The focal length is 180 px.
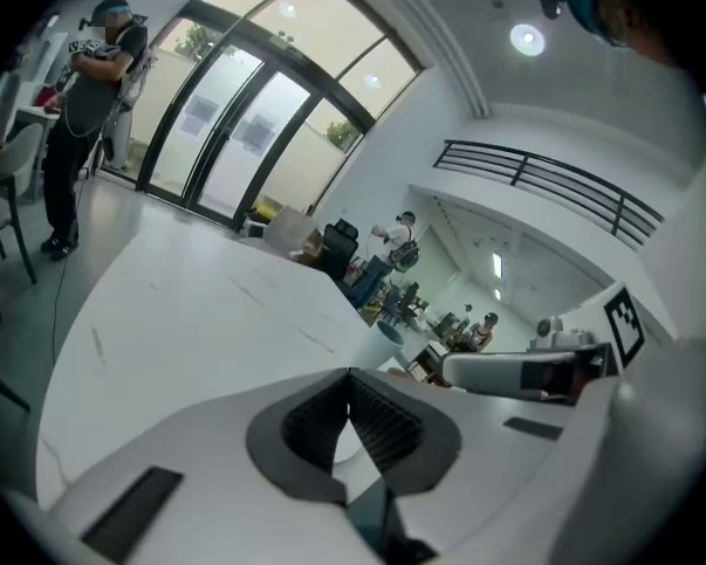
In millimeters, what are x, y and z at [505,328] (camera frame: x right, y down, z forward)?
(4332, 1294, 4069)

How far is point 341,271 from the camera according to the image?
220.1 cm

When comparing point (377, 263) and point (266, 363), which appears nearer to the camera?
point (266, 363)

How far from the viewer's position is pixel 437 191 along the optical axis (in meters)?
2.68

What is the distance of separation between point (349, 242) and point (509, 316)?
16.792 feet

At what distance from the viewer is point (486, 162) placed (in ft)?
7.39

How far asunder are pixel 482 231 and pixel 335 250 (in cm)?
312.1

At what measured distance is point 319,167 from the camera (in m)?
2.52

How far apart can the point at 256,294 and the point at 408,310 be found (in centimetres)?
468.6

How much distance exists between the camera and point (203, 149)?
1.55 meters

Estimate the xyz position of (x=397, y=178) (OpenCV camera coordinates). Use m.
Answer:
(0.818, -1.897, 2.898)

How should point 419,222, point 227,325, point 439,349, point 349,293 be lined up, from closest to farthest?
point 227,325 → point 349,293 → point 439,349 → point 419,222

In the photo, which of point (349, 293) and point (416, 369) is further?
point (416, 369)

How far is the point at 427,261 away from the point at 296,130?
14.021ft

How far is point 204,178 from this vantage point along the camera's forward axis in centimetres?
177.0

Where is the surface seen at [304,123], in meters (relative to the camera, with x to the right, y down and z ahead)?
(-0.693, -2.373, 2.034)

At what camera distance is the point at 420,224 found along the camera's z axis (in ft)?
12.43

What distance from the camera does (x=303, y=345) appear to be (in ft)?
1.16

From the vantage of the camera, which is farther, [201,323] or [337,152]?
[337,152]

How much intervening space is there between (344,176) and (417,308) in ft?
13.74

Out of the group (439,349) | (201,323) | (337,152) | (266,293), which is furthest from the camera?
(337,152)

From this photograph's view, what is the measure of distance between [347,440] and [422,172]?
3.85 meters

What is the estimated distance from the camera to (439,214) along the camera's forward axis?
3897mm
